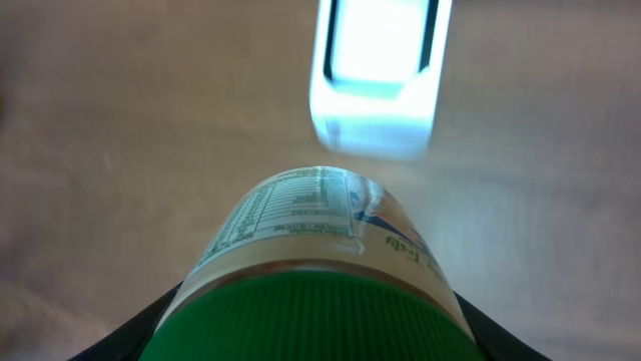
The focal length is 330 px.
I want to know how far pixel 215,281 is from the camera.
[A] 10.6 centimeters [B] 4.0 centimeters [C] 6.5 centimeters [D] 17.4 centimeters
[C]
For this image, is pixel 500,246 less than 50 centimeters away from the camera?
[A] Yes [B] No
[A]
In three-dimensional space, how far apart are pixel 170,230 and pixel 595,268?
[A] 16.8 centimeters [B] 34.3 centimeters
[B]
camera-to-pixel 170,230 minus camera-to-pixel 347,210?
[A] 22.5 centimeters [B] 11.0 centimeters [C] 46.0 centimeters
[A]
